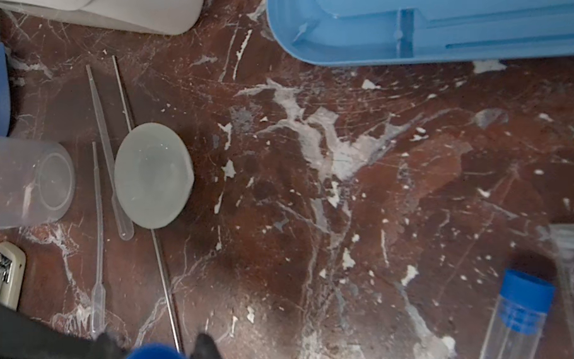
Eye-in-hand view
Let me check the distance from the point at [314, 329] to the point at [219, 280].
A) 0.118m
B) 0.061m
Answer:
B)
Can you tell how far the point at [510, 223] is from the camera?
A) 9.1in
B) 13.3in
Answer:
A)
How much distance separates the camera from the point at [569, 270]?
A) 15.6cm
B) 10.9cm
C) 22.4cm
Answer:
C)
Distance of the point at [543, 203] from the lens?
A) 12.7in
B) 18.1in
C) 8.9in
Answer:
C)
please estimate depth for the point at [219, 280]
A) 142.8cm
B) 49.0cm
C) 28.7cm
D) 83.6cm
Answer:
C)
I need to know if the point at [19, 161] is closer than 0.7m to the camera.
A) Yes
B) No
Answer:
A)
